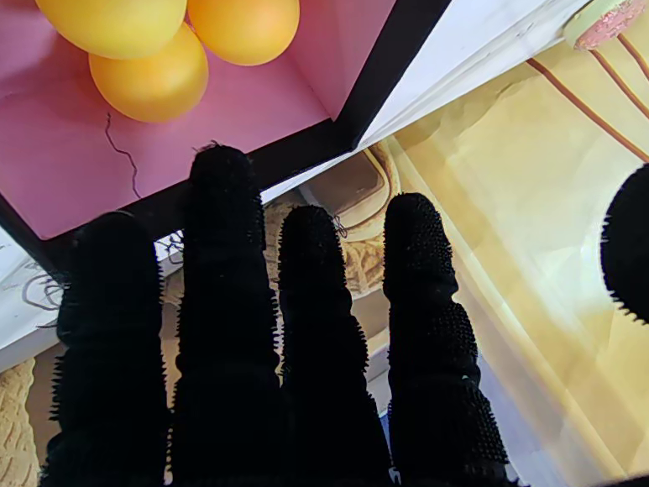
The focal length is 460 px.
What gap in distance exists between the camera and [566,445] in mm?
501

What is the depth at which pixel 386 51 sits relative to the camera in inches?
6.14

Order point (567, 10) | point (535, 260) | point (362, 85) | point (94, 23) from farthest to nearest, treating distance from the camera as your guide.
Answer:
point (535, 260), point (567, 10), point (362, 85), point (94, 23)

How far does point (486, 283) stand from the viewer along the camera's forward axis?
542 millimetres

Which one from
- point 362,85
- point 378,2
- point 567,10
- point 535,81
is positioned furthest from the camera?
point 535,81

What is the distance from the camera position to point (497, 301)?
0.54 m

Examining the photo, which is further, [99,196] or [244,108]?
[244,108]

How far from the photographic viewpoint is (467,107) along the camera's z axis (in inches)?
23.56

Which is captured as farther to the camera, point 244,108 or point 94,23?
point 244,108

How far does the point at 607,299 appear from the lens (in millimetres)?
542

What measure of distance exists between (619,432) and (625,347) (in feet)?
0.31

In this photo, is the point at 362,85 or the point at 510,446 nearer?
the point at 362,85

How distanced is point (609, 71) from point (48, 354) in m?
0.81

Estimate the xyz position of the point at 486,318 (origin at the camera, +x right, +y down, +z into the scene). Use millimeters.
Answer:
(188, 87, 532)

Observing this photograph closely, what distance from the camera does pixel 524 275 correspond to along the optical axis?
54.6cm

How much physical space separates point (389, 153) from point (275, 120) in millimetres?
404

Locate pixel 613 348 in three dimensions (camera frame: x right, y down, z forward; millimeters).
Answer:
(336, 121, 528)

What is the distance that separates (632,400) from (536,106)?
1.240 feet

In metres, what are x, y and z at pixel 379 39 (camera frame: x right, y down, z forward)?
(0.019, -0.070, 0.156)

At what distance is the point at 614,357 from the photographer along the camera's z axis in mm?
526

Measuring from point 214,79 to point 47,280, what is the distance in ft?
0.78

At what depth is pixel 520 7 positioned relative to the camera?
38.9cm
